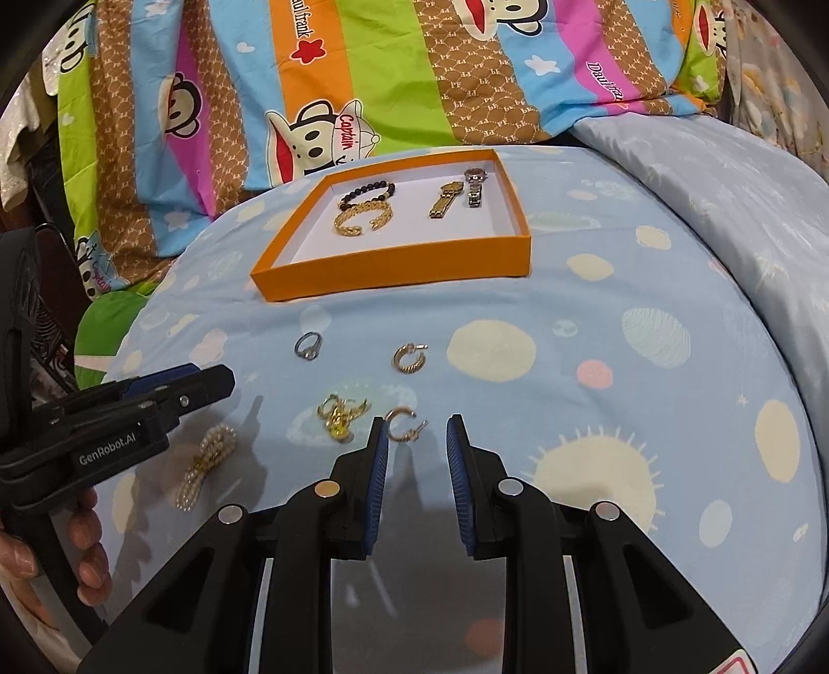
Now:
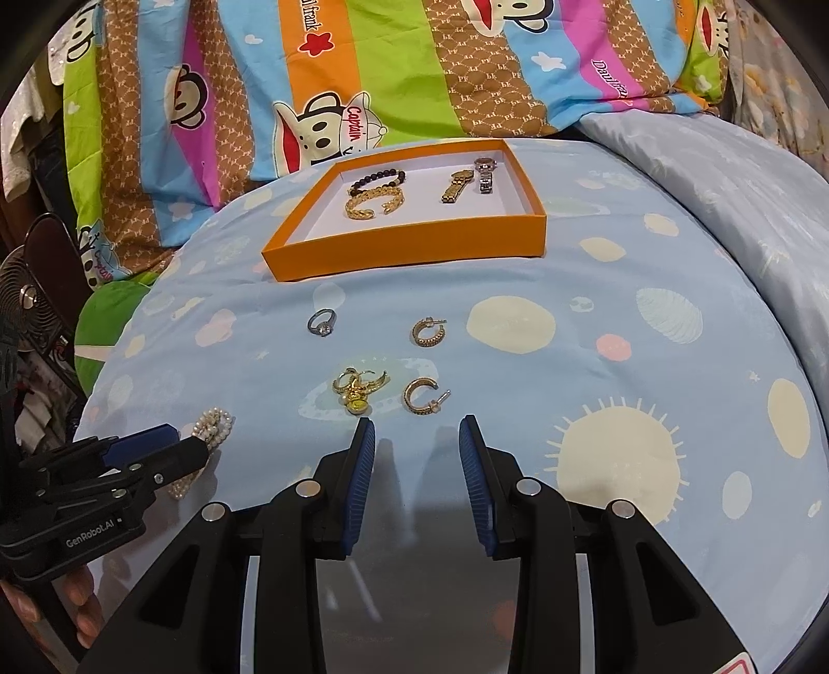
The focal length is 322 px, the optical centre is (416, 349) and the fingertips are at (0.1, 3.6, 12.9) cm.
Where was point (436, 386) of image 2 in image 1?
[414, 414]
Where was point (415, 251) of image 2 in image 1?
[400, 272]
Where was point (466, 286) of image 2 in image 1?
[449, 310]
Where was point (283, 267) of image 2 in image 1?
[271, 288]
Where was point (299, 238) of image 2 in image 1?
[286, 259]
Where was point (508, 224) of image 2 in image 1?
[492, 245]
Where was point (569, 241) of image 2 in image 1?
[556, 259]
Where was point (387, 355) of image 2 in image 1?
[369, 382]
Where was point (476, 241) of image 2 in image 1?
[460, 262]
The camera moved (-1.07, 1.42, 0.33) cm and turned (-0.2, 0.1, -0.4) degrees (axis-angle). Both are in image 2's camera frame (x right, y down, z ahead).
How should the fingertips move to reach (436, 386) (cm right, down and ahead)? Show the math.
Same point in image 1: (414, 414)
Lens distortion: small
Corrected for the turn = (414, 414) rotated by (0.2, -0.1, 0.4) degrees = (413, 413)
Parallax in y = 413 - 386 = 27 px
Pixels from centre = 413 - 349 = 64 px
Depth = (focal length * move down - pixels from centre * move ahead) / parallax = (322 * 1.42 - 64 * 0.33) / 27 = (457.24 - 21.12) / 27 = 436.12 / 27 = 16.2 cm
Right of the camera = (x - centre x) * depth / focal length = (436 - 416) * 16.2 / 322 = 1.0 cm
Down from the camera = (y - centre y) * depth / focal length = (386 - 349) * 16.2 / 322 = 1.9 cm
Offset = (right, down, depth) - fingertips = (1.0, 1.9, 16.2) - (0.1, 3.6, 12.9) = (0.9, -1.7, 3.3) cm
If I closed now, would that point be between the fingertips? no
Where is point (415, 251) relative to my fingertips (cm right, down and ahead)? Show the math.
Same point in image 1: (400, 272)
Lens distortion: too large to triangulate
Estimated depth ~ 21.0 cm
Right of the camera ~ -0.1 cm
Down from the camera ~ -6.6 cm
Offset = (right, down, depth) - fingertips = (-0.1, -6.6, 21.0) - (0.1, 3.6, 12.9) = (-0.2, -10.2, 8.1) cm
If I closed now, would that point be between the fingertips? no
